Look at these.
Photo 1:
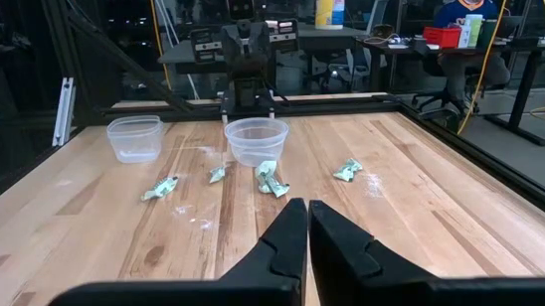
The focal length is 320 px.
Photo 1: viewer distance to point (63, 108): 64.3 cm
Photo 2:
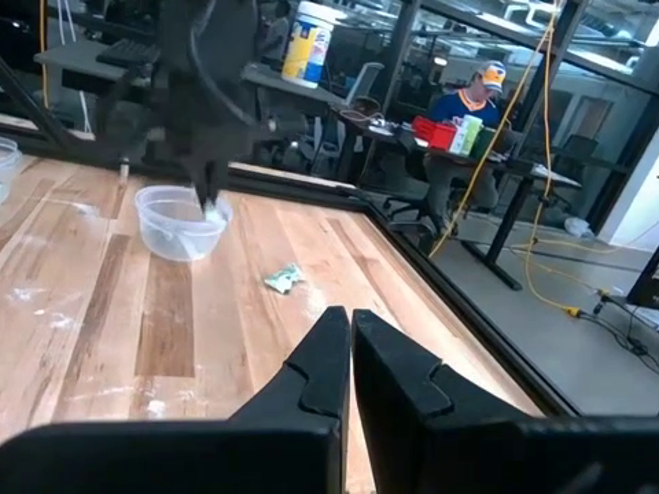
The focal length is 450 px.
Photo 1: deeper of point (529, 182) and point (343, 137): point (343, 137)
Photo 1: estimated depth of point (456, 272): 29.9 cm
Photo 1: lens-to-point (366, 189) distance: 43.9 cm
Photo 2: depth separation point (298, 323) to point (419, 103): 292.7 cm
